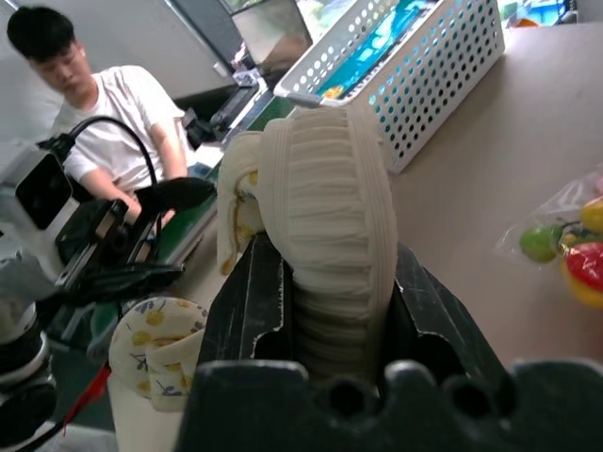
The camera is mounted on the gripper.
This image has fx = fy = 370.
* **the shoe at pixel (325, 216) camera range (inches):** 2.5
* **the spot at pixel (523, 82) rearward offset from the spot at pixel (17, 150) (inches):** 7.5
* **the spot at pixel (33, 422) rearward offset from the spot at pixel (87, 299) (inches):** 5.4
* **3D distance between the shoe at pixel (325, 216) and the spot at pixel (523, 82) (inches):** 18.5
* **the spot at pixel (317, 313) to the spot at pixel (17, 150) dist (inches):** 9.9
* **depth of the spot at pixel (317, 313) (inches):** 2.7
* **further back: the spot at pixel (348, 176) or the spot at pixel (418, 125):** spot at pixel (418, 125)
